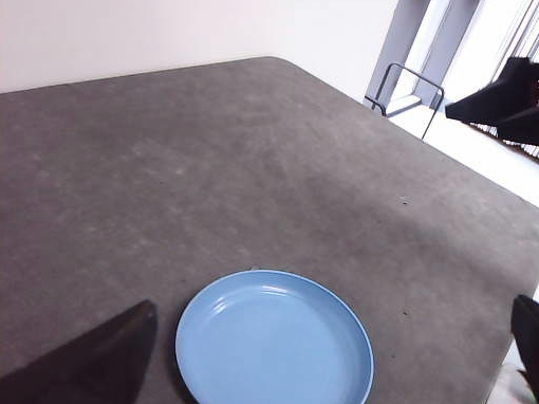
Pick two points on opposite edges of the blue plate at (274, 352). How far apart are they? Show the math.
Real size ≈ 19.7 cm
Opposite edges: (178, 327), (371, 385)
Apparent size = √((371 - 178)² + (385 - 327)²) = 202 px
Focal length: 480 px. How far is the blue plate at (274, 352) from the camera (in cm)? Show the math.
Depth = focal length · real size / apparent size = 480 · 19.7 / 202 = 46.8 cm
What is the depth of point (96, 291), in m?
0.495
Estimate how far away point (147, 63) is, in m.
0.919
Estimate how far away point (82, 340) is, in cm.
10.0
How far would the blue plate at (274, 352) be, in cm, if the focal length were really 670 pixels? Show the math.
Depth = focal length · real size / apparent size = 670 · 19.7 / 202 = 65.3 cm
